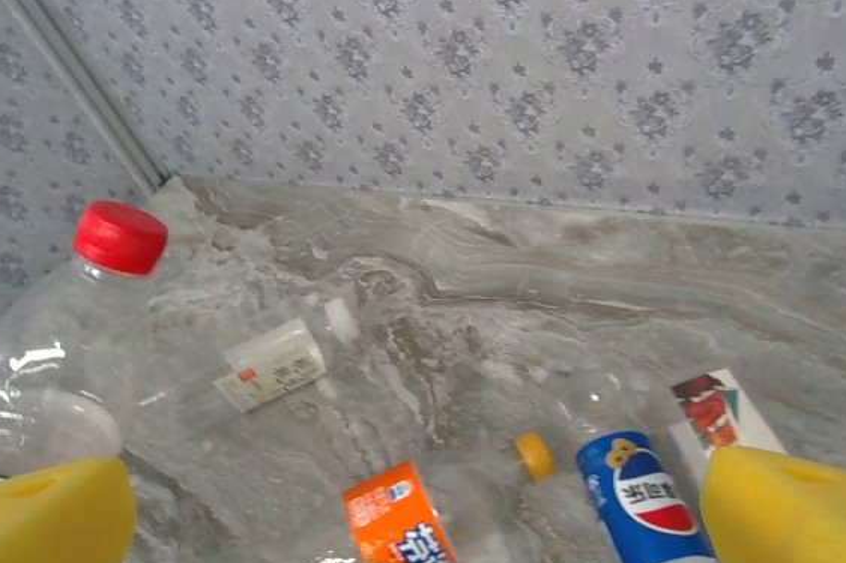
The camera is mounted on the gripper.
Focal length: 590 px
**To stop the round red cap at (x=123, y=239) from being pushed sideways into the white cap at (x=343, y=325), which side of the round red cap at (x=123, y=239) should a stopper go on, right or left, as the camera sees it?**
right

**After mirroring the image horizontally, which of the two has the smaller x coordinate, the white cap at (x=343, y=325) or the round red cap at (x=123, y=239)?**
the white cap

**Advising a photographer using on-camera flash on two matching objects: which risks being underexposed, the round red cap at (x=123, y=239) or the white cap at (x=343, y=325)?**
the white cap

